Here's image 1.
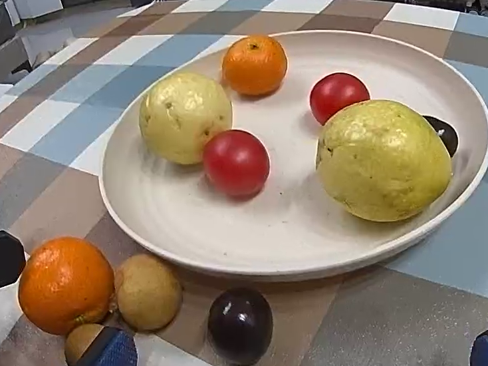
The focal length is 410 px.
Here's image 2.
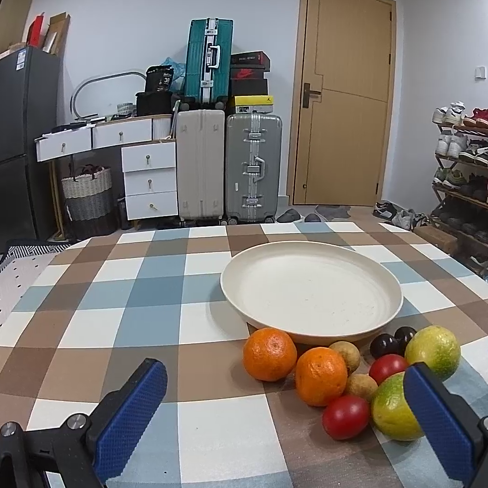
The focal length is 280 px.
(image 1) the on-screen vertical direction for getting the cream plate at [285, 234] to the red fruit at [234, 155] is up
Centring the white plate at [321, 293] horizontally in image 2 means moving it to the left.
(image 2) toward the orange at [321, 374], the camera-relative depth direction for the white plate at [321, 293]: closer
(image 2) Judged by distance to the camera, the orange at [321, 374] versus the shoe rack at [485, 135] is closer.
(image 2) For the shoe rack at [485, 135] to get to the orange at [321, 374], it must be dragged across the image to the left.
